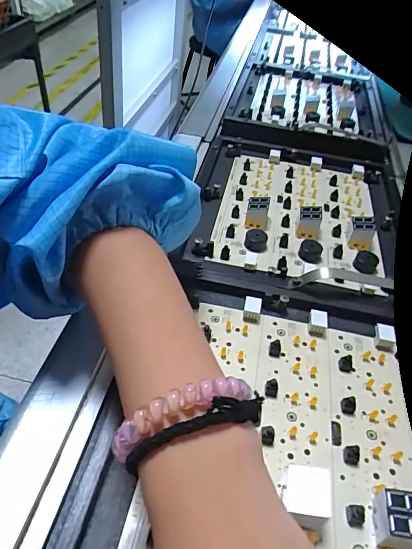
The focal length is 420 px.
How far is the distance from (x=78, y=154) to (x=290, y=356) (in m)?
0.204

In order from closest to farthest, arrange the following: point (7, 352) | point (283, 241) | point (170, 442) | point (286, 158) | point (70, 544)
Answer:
point (170, 442), point (70, 544), point (283, 241), point (286, 158), point (7, 352)

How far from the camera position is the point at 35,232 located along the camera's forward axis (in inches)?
8.52

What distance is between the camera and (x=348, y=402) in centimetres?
28.4

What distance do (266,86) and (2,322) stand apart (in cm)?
93.0

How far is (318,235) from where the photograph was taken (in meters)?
0.423

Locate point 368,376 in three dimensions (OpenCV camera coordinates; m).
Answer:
(0.121, 0.076, 0.310)

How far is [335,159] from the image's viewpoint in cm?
54.8

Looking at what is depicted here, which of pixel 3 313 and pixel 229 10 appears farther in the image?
pixel 229 10

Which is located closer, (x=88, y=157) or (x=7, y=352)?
(x=88, y=157)

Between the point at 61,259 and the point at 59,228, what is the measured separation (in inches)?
0.74

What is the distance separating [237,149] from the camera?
54.9 cm

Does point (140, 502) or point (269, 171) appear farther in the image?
point (269, 171)

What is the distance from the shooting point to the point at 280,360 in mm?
311

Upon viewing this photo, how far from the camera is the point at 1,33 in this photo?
1.448 metres

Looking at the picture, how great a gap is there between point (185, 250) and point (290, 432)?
190 mm

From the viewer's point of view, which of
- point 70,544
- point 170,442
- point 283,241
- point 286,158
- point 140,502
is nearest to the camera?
point 170,442

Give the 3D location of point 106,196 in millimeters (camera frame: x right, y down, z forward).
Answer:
(-55, -44, 232)

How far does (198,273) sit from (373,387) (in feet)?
0.535

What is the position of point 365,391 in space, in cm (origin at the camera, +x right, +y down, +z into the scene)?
(11.5, 8.5, 30.0)

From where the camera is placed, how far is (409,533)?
215mm

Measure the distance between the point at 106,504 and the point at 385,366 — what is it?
21.9 cm

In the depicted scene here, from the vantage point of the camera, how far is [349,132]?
0.605 meters
